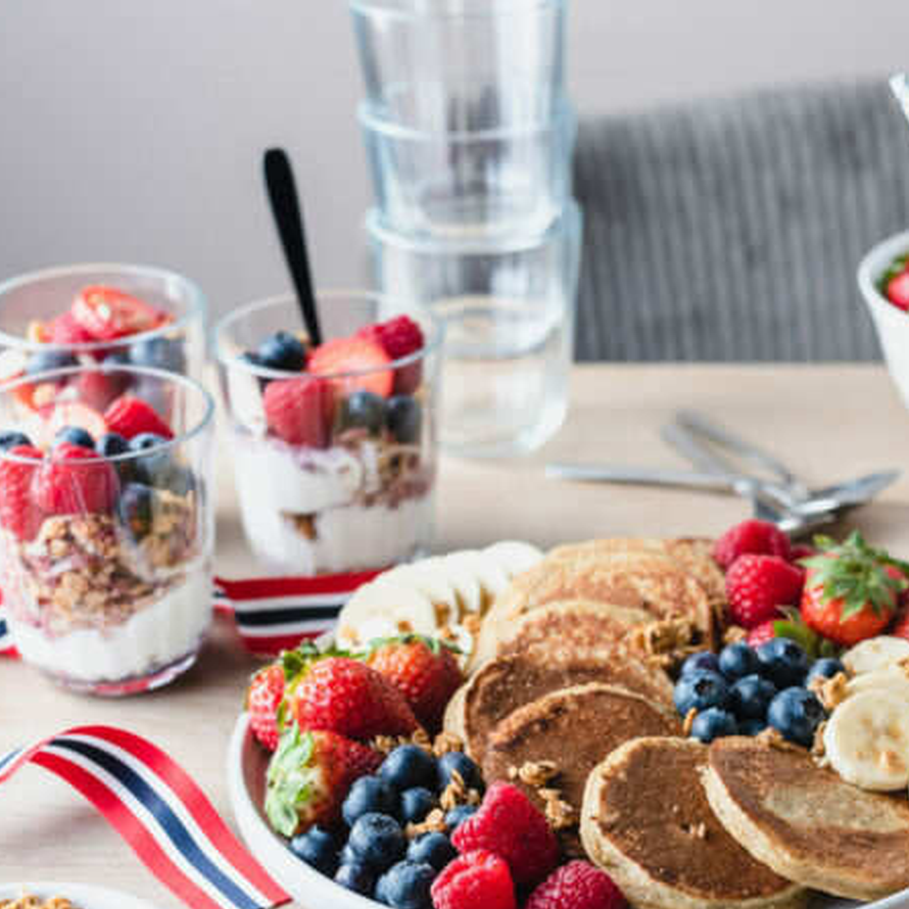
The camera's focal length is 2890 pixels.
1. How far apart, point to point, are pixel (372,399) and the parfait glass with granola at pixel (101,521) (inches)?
I get 4.7 in.
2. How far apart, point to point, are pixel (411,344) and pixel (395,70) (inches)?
I get 7.0 in.
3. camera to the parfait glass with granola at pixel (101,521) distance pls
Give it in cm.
Somewhere near 97.8 cm.
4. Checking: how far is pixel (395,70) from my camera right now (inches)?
Roughly 47.2 in.
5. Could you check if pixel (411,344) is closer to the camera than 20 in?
No.
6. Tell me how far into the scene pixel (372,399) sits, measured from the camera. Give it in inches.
Maybe 41.5 in.
